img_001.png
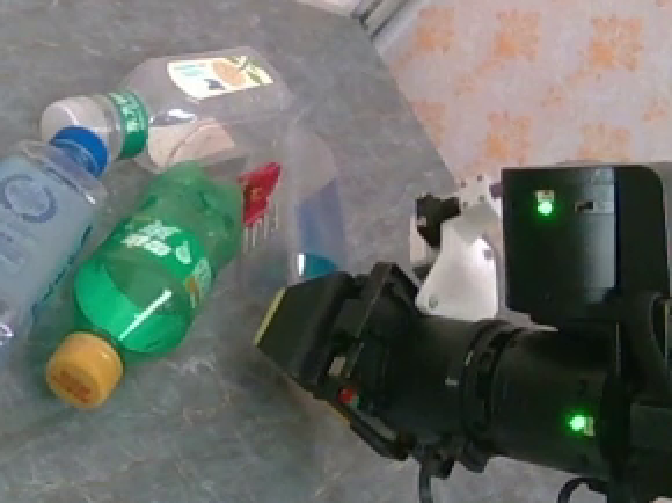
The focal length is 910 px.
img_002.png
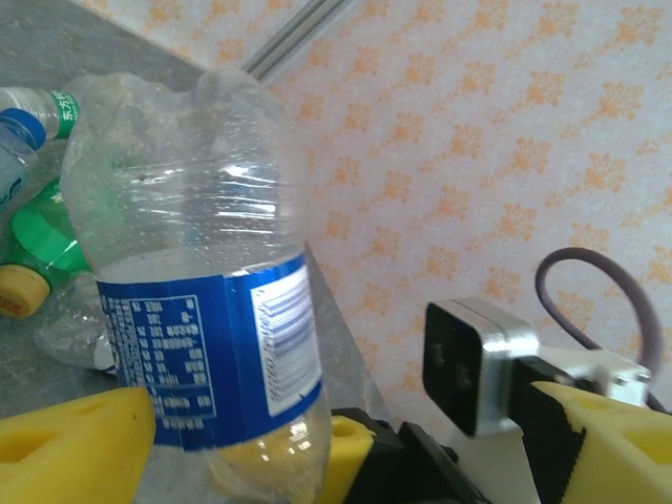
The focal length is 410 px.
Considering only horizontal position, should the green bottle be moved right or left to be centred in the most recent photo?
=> right
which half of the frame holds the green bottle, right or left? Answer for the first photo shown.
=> left
